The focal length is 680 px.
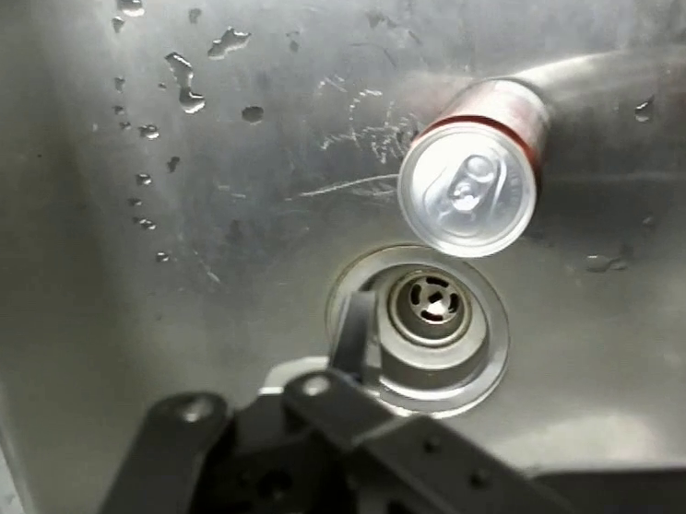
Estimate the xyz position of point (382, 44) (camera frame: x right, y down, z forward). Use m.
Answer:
(0.020, -0.108, 0.342)

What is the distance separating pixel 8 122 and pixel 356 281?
19.0cm

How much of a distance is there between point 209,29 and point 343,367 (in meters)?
0.282

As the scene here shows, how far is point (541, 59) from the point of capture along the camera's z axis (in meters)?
0.319

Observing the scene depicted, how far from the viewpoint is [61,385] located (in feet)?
1.170

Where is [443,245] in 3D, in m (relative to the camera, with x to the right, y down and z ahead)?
(0.039, -0.004, 0.257)

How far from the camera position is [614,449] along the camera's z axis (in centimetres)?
38.4

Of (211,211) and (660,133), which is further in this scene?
(211,211)

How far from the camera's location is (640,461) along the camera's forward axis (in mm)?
377

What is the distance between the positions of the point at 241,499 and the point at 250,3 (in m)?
0.292

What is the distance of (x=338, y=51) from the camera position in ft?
1.149

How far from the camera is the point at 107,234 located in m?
0.387

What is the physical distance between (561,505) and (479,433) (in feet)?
1.147

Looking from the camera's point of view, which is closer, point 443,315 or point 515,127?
point 515,127

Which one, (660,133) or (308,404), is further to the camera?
(660,133)

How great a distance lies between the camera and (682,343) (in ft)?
1.134

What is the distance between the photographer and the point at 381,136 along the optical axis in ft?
1.187

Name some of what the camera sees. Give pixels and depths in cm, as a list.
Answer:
- drain (433, 307): 40.8 cm
